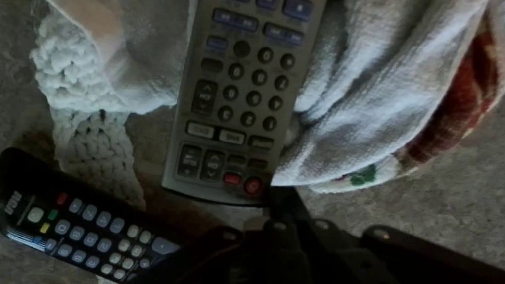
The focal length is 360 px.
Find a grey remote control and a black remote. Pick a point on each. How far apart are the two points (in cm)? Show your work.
Grey remote control: pixel (257, 19), depth ≈ 14.2 cm
Black remote: pixel (46, 209), depth ≈ 19.3 cm
Difference across the image ≈ 13.4 cm
Depth difference = 19.3 − 14.2 = 5.1 cm
Straight-line distance = √(difference across the image² + depth difference²) = √(13.4² + 5.1²) = 14.3 cm
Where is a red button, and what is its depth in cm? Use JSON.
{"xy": [231, 177], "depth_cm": 15.6}
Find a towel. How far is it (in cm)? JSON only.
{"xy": [400, 90], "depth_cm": 15.8}
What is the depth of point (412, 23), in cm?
15.2
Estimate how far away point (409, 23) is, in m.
0.15
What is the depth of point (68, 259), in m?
0.21
